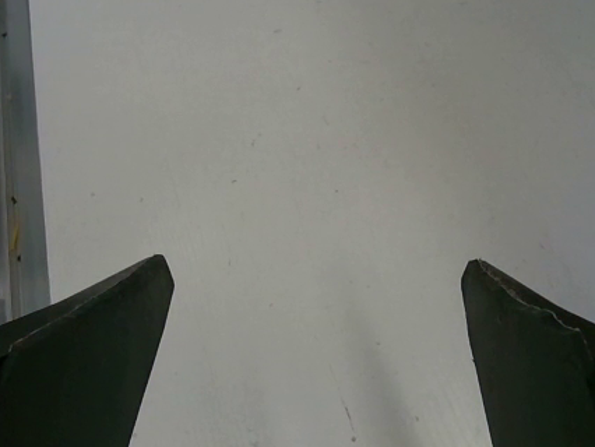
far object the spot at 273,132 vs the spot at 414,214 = spot at 273,132
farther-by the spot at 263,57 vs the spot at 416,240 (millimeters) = 99
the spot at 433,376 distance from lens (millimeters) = 294
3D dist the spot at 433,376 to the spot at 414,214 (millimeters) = 101
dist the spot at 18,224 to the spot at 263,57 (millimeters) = 217
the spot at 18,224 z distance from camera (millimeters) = 402
